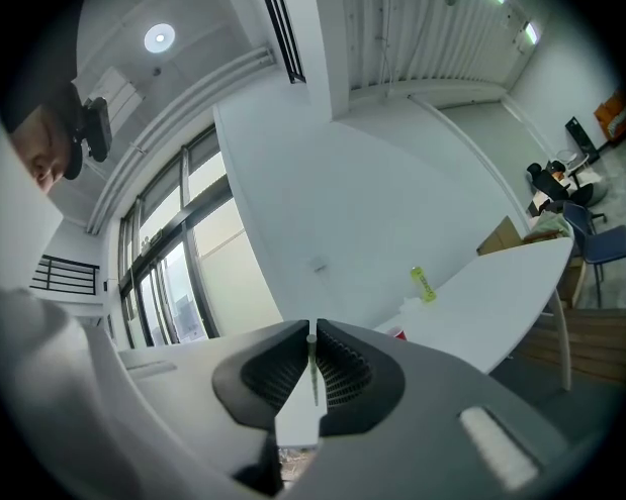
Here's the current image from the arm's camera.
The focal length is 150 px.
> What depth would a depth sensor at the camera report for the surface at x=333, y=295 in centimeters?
Roughly 98.6 cm
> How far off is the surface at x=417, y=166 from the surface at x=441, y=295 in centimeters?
Roughly 104.9 cm
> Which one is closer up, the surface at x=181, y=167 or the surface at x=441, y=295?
The surface at x=441, y=295
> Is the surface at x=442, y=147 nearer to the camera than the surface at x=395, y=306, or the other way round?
The surface at x=395, y=306
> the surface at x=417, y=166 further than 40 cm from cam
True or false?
True
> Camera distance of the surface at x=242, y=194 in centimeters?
Roughly 125.0 cm
